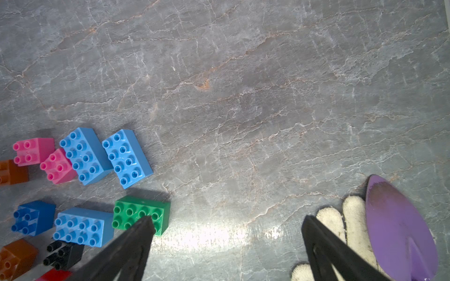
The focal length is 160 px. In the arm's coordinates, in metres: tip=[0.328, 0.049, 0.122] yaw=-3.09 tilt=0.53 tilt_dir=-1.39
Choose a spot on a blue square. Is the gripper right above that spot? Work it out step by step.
Blue square: pixel (127, 158)
Spot straight below the gripper: (233, 184)
Gap right in the picture ≈ -0.129 m
Gap up in the picture ≈ 0.031 m
Picture right, in the arm's axes = (cos(yaw), sin(yaw)) = (cos(-3.09), sin(-3.09)) = (-0.999, -0.052)
Picture up, in the arm's axes = (-sin(yaw), cos(yaw)) = (0.052, -0.999)
Move = gap right × picture right + gap up × picture up = -0.129 × (-0.999, -0.052) + 0.031 × (0.052, -0.999) = (0.130, -0.024) m
Target = tip + move = (0.328, 0.049) + (0.130, -0.024) = (0.458, 0.025) m
Distance to move = √(0.130² + (-0.024)²) = 0.132 m
Lined up (within 0.02 m)? 0.132 ≥ 0.02, so no
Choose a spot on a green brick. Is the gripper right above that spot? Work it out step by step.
Green brick: pixel (132, 208)
Spot straight below the gripper: (233, 184)
Gap right in the picture ≈ -0.122 m
Gap up in the picture ≈ -0.026 m
Picture right, in the arm's axes = (cos(yaw), sin(yaw)) = (cos(-3.09), sin(-3.09)) = (-0.999, -0.052)
Picture up, in the arm's axes = (-sin(yaw), cos(yaw)) = (0.052, -0.999)
Move = gap right × picture right + gap up × picture up = -0.122 × (-0.999, -0.052) + (-0.026) × (0.052, -0.999) = (0.121, 0.032) m
Target = tip + move = (0.328, 0.049) + (0.121, 0.032) = (0.449, 0.081) m
Distance to move = √(0.121² + 0.032²) = 0.125 m
Lined up (within 0.02 m)? 0.125 ≥ 0.02, so no
